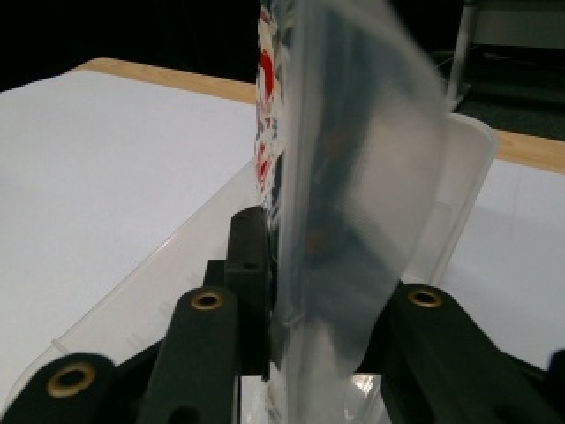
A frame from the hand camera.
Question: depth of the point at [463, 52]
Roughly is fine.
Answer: 145 centimeters

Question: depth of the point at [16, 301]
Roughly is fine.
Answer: 27 centimeters

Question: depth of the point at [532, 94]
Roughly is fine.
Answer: 162 centimeters

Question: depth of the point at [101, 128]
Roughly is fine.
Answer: 44 centimeters

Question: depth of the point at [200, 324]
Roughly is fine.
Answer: 6 centimeters

